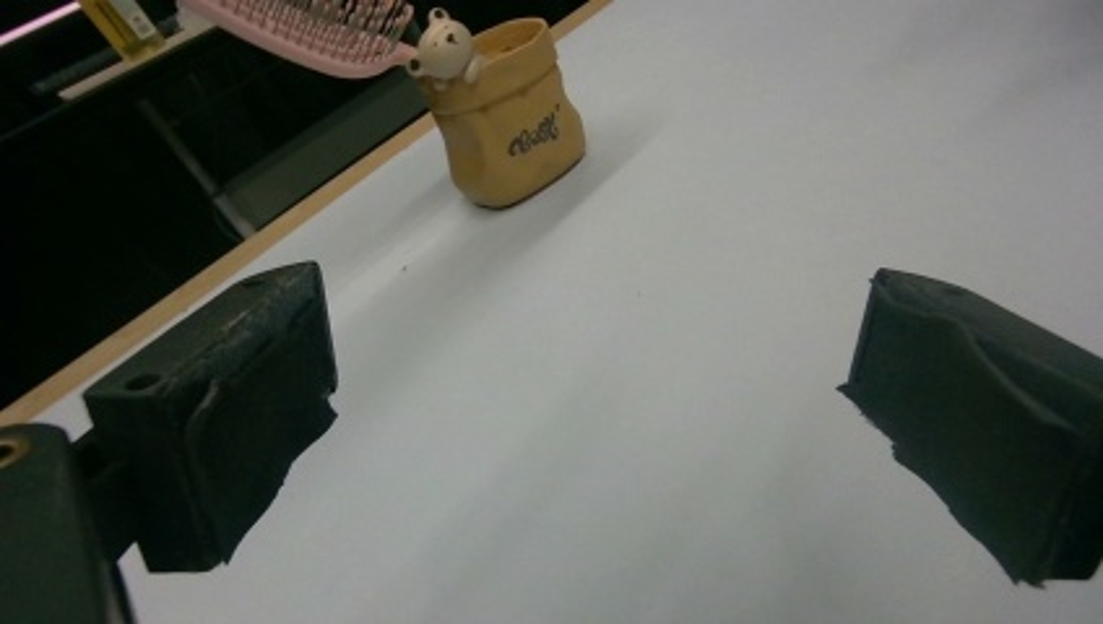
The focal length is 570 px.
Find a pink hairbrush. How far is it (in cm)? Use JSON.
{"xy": [313, 29], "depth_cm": 24.7}
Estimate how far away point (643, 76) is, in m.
0.40
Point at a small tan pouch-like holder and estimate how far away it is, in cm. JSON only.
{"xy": [511, 126], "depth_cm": 30.0}
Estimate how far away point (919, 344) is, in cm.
7.7
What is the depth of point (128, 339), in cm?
39.2
